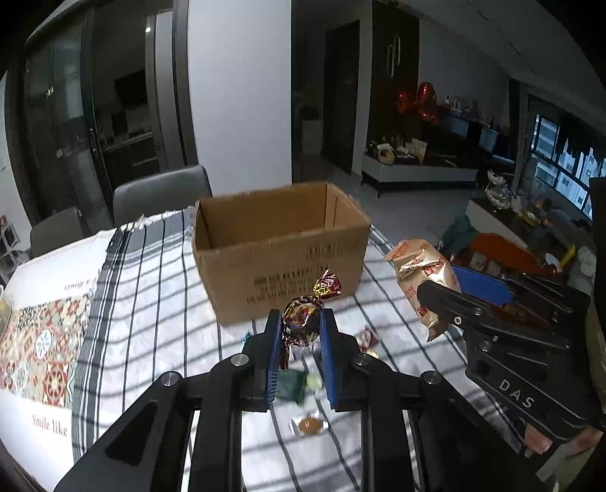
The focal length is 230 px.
How far is the surface at (206, 104) from me, looking through this camera? Answer in centimeters. No need to be exact. Tell me briefly. The surface at (206, 104) appears at a camera distance of 104 cm.
The surface at (417, 145) — depth? Answer in centimeters. No need to be exact. Tell me briefly. The surface at (417, 145) appears at a camera distance of 218 cm.
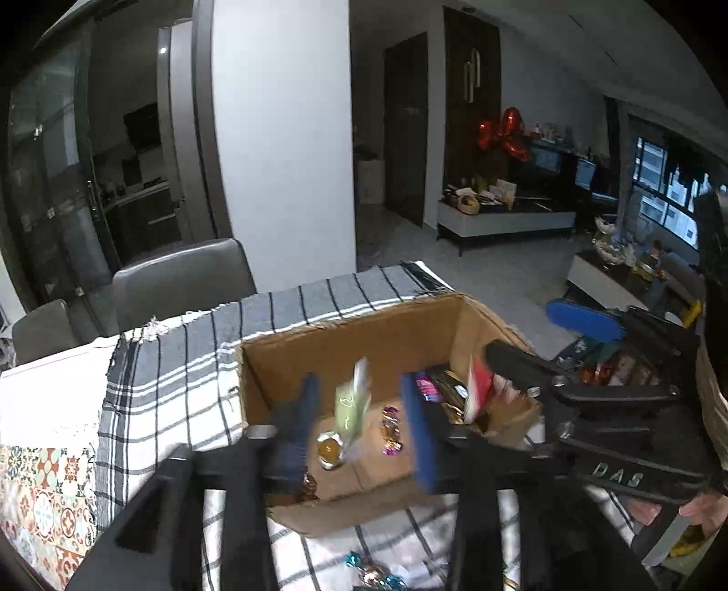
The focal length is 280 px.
How far is the surface at (398, 183) from me, looking through this camera? Answer in centimeters. No need to be exact. Tell me briefly. The surface at (398, 183) appears at a camera distance of 299 cm.
The surface at (446, 274) — depth? Answer in centimeters. No need to be exact. Tell me briefly. The surface at (446, 274) appears at a camera distance of 204 cm.
